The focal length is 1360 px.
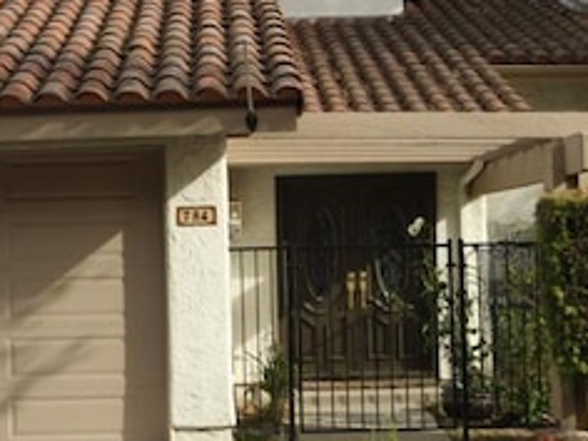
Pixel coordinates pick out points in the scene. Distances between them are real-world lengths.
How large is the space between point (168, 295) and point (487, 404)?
376 centimetres

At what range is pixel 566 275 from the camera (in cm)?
1057

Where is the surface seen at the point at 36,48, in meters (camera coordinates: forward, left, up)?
(10.91, 2.10, 1.40)

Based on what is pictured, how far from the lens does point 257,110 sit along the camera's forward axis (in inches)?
378

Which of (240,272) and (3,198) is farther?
(240,272)

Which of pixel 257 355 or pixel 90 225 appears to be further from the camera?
pixel 257 355

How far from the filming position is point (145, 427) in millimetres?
10817

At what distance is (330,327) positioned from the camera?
1515cm

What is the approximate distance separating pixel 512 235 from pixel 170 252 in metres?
6.77

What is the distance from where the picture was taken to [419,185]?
15314 millimetres

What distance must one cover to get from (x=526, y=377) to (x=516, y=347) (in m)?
0.54

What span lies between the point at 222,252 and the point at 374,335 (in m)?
5.01

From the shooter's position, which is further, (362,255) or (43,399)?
(362,255)

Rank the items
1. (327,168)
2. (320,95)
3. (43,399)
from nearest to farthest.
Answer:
1. (43,399)
2. (320,95)
3. (327,168)

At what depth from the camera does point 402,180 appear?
1538 cm

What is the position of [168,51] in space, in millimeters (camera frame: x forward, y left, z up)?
(10734, 1001, 1348)

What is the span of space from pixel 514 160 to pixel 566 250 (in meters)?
2.45

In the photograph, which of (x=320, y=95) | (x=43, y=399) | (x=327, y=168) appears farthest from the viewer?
(x=327, y=168)

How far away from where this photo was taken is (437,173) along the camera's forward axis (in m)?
15.2

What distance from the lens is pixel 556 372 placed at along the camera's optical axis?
11637 millimetres

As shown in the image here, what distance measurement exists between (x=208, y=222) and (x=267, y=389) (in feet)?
10.4

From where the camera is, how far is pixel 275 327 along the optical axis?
47.7 ft

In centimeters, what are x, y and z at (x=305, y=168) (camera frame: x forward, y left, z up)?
(1476, -12, 57)
